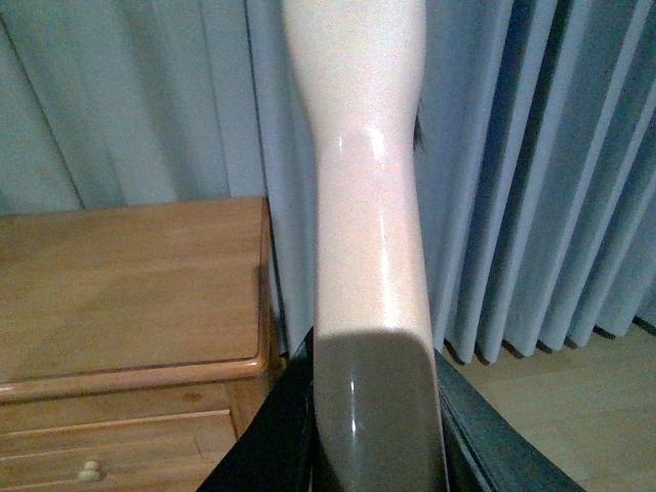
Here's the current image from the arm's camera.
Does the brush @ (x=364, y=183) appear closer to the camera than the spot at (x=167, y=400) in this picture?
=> yes
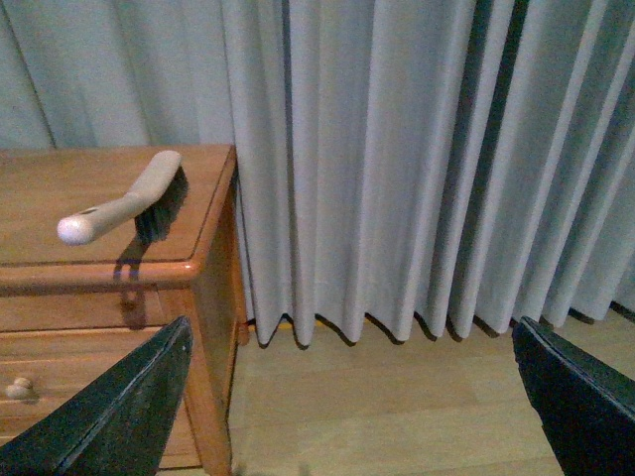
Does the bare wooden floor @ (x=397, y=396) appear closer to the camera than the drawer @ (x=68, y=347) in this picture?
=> no
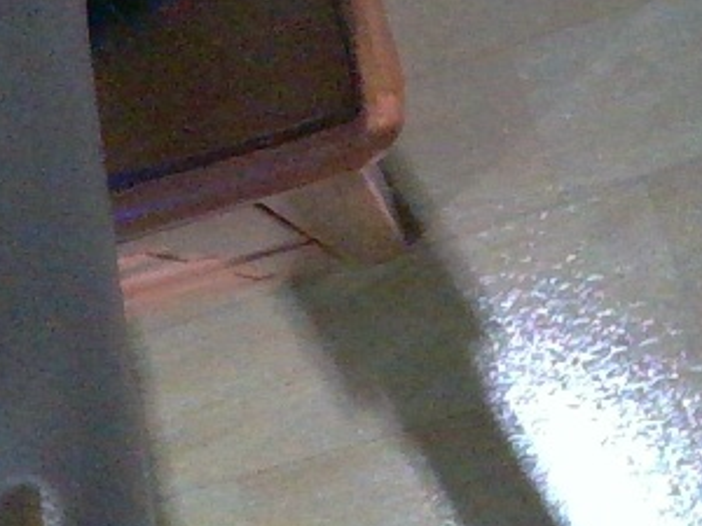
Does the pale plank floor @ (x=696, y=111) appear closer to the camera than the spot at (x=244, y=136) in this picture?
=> no
